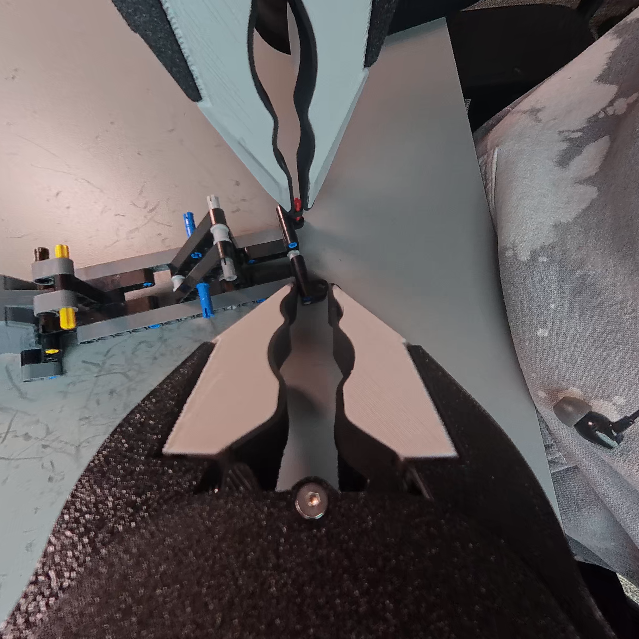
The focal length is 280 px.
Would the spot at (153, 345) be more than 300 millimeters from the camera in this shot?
no
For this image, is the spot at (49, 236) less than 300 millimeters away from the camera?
yes
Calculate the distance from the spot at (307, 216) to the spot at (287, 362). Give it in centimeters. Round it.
about 9 centimeters
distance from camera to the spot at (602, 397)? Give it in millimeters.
about 120 millimeters
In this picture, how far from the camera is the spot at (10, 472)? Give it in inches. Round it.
about 6 inches
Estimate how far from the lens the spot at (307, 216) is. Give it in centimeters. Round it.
about 17 centimeters
